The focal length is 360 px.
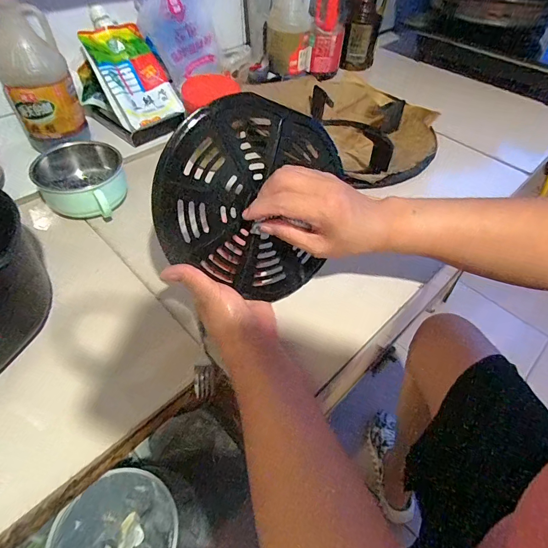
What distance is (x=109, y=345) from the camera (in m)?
0.365

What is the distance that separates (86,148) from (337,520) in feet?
1.673

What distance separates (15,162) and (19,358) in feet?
1.234

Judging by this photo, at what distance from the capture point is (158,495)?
0.656 metres

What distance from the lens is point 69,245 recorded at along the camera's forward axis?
1.498 feet

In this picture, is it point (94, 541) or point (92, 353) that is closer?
point (92, 353)

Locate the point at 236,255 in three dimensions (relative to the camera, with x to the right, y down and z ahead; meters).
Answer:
(-0.038, -0.018, 0.357)

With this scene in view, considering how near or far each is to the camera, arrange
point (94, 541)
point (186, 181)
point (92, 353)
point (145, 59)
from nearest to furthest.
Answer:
point (186, 181)
point (92, 353)
point (145, 59)
point (94, 541)

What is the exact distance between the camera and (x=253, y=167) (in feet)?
1.113

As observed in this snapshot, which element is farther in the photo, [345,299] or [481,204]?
[345,299]

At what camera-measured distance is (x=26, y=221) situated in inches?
18.80

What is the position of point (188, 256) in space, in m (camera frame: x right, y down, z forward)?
(-0.081, -0.017, 0.338)

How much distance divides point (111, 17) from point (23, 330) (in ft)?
1.615

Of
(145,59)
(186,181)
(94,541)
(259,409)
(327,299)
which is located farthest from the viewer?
(94,541)

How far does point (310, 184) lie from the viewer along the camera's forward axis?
309mm

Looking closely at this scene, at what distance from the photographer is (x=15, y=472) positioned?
0.294 m

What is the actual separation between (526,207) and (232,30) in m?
0.649

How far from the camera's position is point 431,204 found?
347 millimetres

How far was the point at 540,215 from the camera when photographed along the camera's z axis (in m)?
0.321

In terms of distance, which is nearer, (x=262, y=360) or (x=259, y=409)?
(x=259, y=409)

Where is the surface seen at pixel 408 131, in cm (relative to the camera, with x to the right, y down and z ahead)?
(24.6, -26.0, 65.1)

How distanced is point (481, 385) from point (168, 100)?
2.261 ft

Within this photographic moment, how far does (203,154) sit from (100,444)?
268mm
